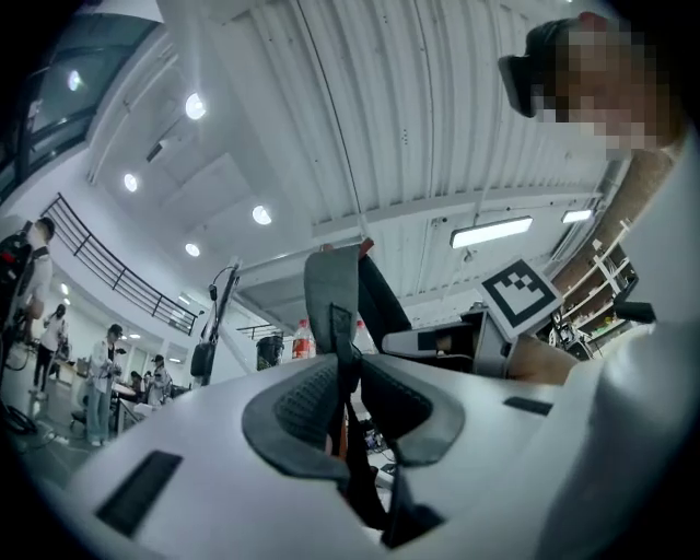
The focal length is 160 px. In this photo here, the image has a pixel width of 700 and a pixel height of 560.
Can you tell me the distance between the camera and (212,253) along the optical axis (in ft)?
5.85

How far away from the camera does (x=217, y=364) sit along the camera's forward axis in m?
2.40

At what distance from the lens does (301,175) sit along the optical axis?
3.845 feet

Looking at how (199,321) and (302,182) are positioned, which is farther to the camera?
(199,321)

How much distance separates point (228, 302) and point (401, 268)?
2195mm

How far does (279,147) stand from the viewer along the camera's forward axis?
3.155ft

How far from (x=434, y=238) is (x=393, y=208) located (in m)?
0.82

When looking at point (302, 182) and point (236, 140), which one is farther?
point (302, 182)

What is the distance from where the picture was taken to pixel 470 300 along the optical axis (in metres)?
3.50

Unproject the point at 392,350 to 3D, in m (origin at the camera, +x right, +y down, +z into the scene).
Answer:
(0.045, 0.076, 0.164)

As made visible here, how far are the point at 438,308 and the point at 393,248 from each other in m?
2.49

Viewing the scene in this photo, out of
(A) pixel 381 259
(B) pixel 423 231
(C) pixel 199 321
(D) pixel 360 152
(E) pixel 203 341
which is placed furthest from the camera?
(C) pixel 199 321

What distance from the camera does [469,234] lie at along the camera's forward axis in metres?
1.42

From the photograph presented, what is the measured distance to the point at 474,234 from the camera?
1.42 m

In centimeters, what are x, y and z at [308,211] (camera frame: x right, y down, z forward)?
(-37.9, -62.7, 145.3)

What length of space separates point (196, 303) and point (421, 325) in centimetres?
674.0

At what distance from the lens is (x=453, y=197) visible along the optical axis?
1.39 metres
